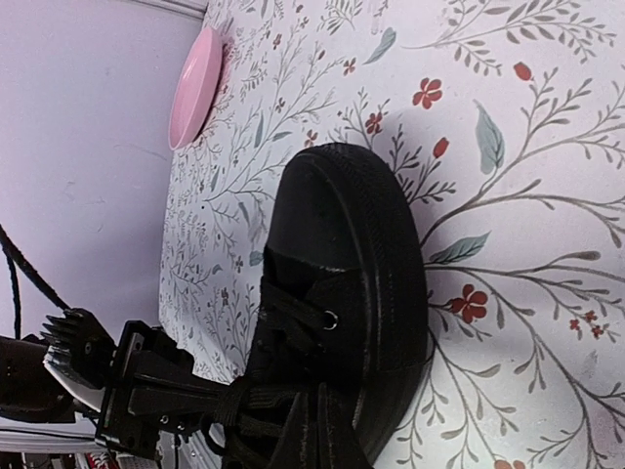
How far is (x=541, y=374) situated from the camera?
0.089 meters

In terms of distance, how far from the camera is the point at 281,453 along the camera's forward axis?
61mm

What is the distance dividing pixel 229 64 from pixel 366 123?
11.72 inches

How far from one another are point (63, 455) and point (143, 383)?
83.2 centimetres

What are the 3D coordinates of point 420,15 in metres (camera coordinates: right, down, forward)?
(0.056, -0.115, 0.144)

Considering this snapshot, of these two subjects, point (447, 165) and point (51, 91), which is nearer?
point (447, 165)

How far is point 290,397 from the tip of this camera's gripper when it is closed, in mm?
48

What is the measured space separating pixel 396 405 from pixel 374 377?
21mm

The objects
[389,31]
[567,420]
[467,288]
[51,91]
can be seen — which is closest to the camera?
[567,420]

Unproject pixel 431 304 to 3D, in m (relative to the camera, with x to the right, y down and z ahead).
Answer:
(0.049, 0.030, 0.132)

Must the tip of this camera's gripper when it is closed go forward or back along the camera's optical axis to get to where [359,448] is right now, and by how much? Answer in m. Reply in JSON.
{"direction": "back", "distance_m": 0.031}

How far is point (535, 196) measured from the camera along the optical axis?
0.325ft

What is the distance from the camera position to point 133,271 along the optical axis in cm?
62.8

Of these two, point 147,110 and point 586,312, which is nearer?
point 586,312

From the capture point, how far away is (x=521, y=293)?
0.330ft

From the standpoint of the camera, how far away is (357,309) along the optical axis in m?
0.117

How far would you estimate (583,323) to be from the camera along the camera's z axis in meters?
0.080

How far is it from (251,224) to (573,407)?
25.2 cm

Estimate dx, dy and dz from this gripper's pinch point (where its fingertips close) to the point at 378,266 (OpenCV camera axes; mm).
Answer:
(21, -41, 20)

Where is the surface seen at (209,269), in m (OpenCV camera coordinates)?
(-0.116, 0.040, 0.355)

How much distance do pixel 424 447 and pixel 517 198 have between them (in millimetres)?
113

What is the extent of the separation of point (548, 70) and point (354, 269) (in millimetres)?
107

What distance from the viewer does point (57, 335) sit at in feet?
0.429

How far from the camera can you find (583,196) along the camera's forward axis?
0.277 ft

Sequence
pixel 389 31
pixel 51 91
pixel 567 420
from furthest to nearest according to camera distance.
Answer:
1. pixel 51 91
2. pixel 389 31
3. pixel 567 420

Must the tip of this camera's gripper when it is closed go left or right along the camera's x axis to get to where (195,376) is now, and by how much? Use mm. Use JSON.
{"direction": "left", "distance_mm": 79}
